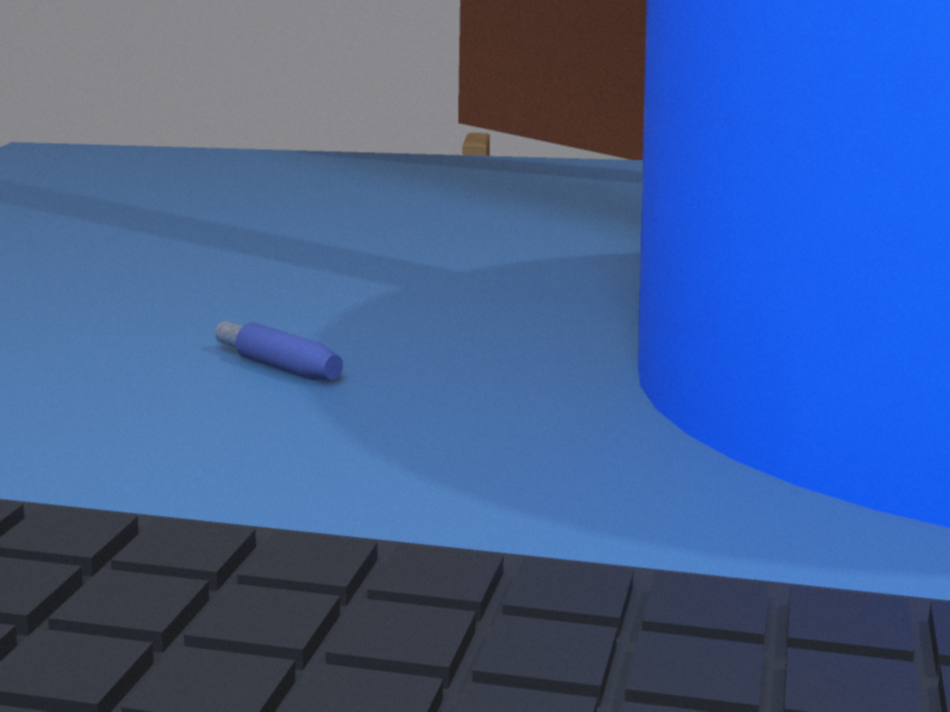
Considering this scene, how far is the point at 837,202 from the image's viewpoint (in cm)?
27.9

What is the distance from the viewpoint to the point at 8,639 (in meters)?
0.198

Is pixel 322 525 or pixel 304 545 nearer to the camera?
pixel 304 545

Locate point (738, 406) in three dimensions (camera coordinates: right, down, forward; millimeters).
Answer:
(53, 10, 308)

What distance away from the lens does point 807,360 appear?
0.291 m

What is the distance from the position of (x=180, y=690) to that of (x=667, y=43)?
18.7cm

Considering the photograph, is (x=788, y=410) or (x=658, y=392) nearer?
(x=788, y=410)

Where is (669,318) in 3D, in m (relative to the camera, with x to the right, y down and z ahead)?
(0.042, -0.008, 0.331)

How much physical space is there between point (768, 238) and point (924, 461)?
5.1 cm

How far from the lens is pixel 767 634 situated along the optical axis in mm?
208

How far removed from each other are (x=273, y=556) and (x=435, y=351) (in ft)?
0.540

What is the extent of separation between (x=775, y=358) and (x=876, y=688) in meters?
0.117

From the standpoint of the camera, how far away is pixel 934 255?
0.269 m

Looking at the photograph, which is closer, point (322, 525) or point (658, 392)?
point (322, 525)

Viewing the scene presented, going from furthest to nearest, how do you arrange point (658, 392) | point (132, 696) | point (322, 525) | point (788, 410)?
point (658, 392) > point (788, 410) > point (322, 525) > point (132, 696)

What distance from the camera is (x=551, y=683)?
0.619ft

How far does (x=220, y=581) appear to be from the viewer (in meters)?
0.218

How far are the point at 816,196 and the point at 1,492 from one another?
0.528ft

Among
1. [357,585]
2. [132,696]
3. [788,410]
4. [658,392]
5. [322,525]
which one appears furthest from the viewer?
[658,392]

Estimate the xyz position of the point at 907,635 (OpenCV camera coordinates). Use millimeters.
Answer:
(57, 37, 202)

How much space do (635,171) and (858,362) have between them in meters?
0.365

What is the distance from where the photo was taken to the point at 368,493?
291 mm

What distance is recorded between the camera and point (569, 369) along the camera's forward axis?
0.370m
